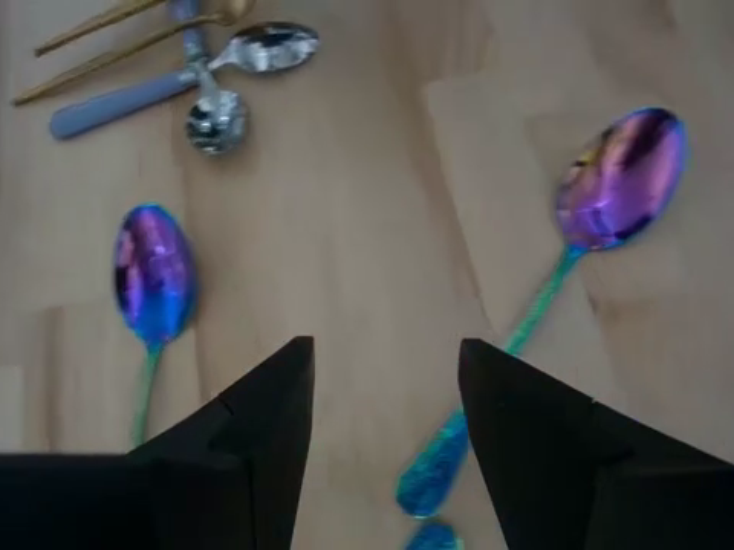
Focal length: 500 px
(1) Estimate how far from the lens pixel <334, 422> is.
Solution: 8.7 inches
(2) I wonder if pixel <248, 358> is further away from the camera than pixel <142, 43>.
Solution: No
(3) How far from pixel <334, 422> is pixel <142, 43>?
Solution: 10.0 inches
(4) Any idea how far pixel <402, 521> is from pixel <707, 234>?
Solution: 7.6 inches
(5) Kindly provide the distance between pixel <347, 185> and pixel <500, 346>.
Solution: 4.4 inches
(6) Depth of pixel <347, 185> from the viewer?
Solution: 10.2 inches
